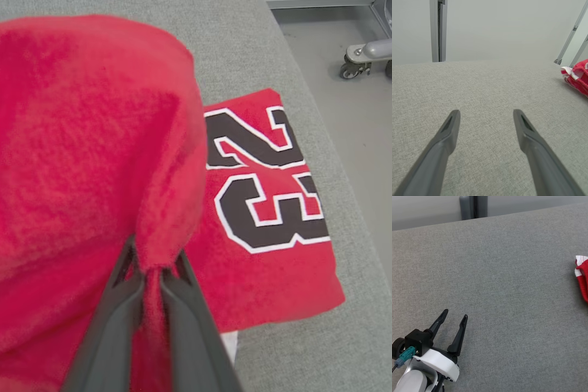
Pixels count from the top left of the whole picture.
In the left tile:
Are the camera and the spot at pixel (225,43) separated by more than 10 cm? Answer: Yes.
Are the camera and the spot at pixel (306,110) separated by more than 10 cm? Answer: Yes.
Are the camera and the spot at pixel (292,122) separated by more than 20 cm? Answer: Yes.
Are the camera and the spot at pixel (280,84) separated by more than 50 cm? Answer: No.
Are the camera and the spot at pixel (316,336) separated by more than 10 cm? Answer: Yes.
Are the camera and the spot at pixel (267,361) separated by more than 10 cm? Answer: Yes.
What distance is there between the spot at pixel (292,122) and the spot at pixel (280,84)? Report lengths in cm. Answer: They're about 3.7 cm apart.
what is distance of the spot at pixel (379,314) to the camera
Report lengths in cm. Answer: I'd estimate 19.6 cm.
